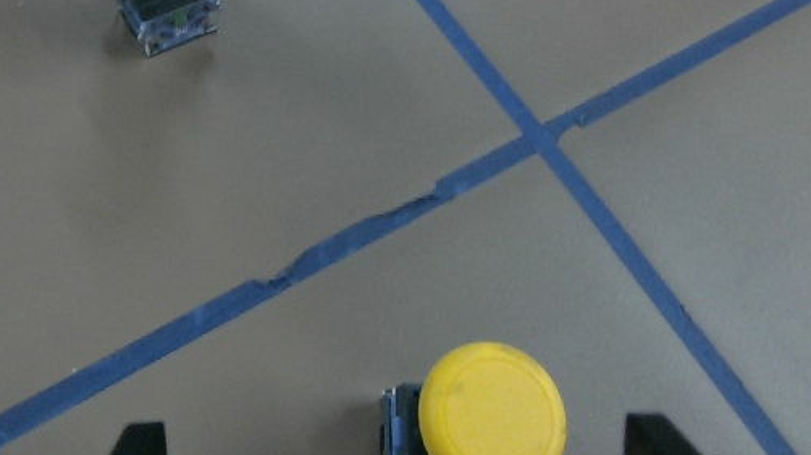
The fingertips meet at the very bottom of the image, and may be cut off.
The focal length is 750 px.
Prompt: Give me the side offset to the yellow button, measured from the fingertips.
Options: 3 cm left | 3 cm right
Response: 3 cm right

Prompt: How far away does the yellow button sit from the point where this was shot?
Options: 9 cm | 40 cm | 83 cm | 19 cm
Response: 19 cm

